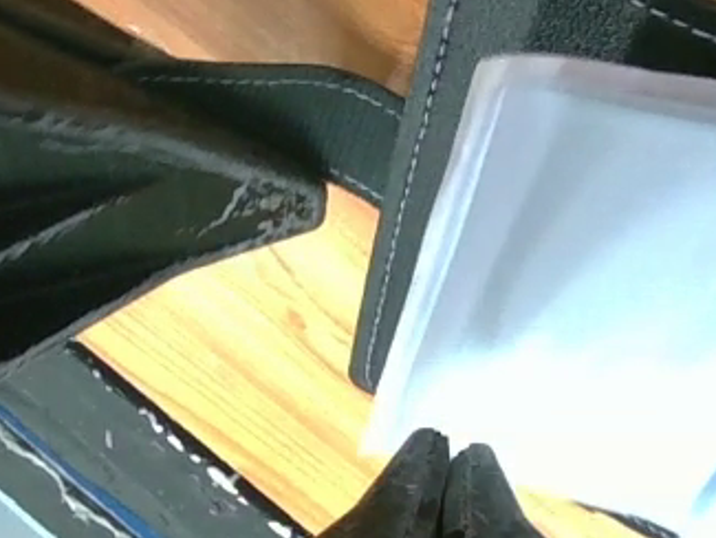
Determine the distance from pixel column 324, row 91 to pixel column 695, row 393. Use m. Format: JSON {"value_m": 0.079}
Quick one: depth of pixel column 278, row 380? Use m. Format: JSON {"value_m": 0.240}
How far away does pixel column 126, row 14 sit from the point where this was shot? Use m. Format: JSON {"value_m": 0.207}
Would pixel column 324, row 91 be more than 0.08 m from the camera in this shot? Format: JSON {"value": true}
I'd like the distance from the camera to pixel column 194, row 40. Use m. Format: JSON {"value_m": 0.198}
